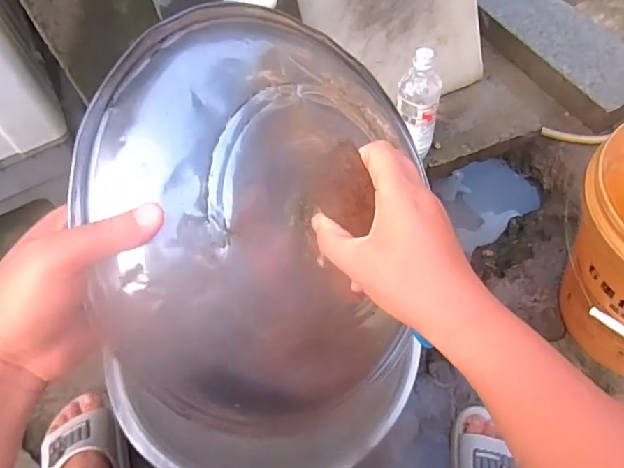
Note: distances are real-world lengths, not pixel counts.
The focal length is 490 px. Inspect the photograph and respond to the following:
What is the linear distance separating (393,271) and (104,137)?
198mm

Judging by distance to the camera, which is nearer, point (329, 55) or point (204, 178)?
point (204, 178)

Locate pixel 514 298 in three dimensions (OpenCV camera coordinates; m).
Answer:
(0.415, 0.127, 0.986)

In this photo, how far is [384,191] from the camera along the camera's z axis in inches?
12.80

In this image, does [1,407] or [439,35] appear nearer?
[1,407]

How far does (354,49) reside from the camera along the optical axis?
886mm

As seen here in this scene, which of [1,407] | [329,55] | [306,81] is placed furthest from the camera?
[329,55]

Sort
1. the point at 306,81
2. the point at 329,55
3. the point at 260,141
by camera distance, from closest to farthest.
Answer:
the point at 260,141 < the point at 306,81 < the point at 329,55

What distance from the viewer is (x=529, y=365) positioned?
0.969 ft

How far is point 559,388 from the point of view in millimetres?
296

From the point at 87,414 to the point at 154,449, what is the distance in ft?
0.650

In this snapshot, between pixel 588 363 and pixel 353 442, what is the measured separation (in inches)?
18.94

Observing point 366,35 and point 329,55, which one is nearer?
point 329,55

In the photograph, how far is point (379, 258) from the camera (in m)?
0.321

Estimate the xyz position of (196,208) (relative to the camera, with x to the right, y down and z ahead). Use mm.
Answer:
(-72, -18, 318)

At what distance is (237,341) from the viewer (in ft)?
1.121

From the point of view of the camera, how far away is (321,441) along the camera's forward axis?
2.320 ft

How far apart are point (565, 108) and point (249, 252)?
3.790 feet

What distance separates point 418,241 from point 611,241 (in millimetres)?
438

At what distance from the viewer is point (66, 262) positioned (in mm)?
275

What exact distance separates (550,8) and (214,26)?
1.266 metres

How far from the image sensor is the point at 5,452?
11.83 inches

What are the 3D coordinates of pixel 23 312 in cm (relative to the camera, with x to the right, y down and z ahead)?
(-14.8, 3.9, 27.3)
